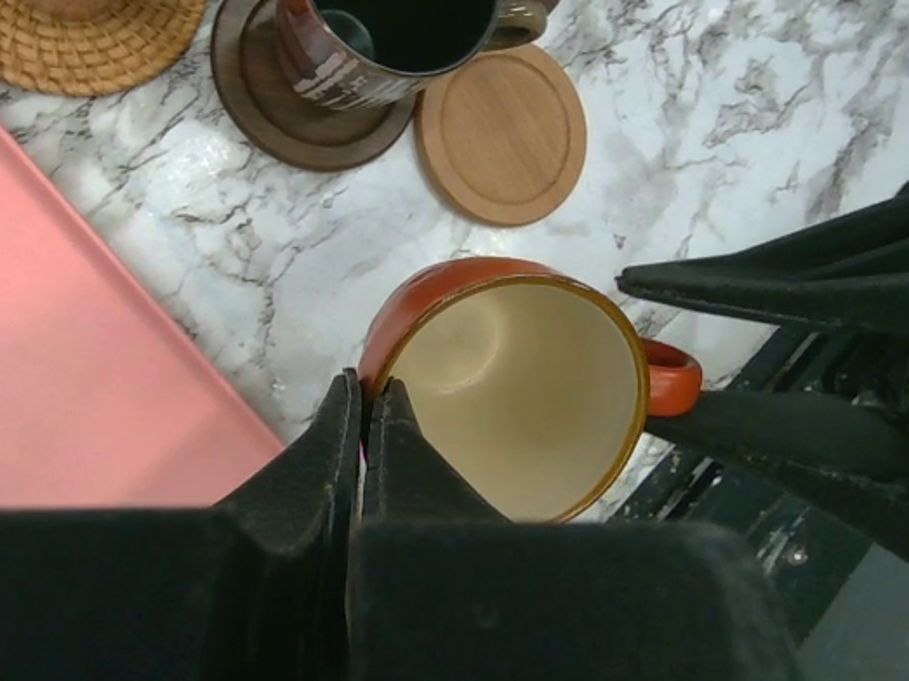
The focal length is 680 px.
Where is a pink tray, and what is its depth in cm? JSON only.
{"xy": [18, 374], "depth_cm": 24.6}
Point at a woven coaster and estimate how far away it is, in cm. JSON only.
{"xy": [13, 40], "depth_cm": 24.2}
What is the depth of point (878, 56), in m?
0.426
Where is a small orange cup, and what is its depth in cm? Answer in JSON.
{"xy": [534, 383], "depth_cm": 17.4}
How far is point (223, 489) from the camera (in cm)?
27.4
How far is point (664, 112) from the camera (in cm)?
36.2
